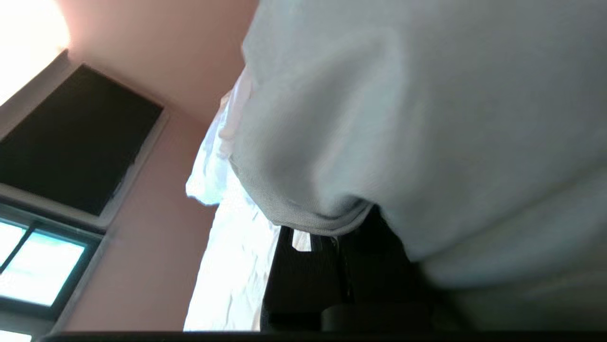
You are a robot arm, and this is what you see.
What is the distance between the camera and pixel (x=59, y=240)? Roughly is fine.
approx. 207 cm
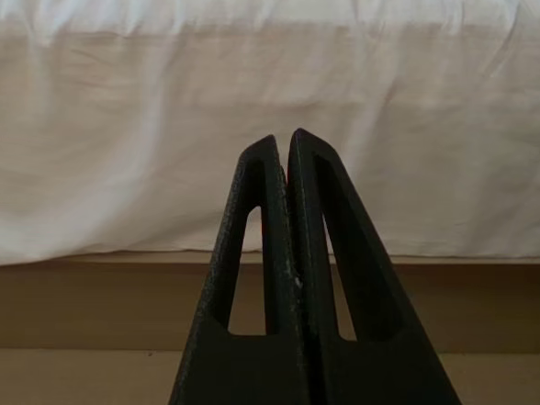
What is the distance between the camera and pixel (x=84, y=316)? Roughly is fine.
approx. 79 cm
